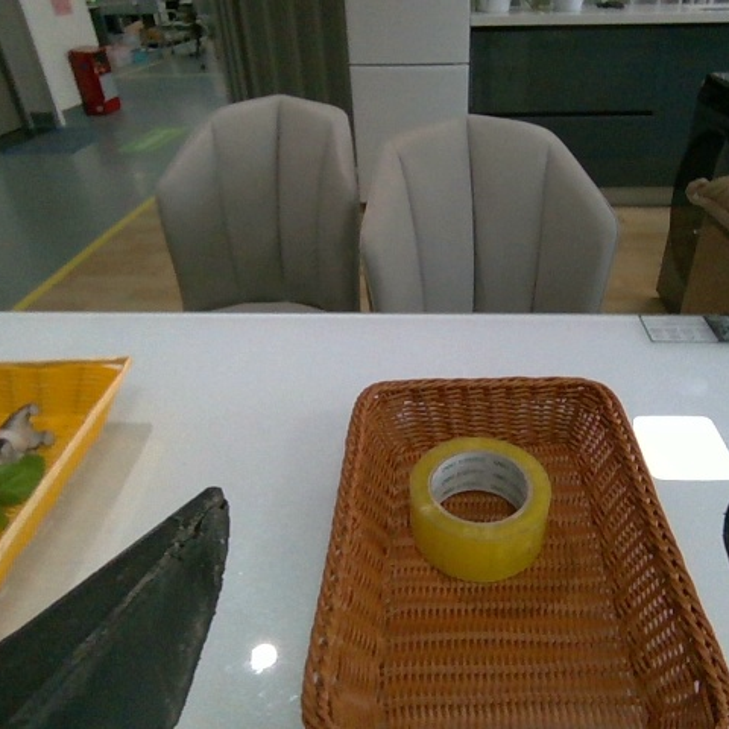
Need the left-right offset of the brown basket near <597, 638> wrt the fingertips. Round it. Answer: right by 11 cm
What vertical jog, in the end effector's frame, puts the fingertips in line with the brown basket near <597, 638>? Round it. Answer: down by 31 cm
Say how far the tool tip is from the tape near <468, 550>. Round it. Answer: 37 cm
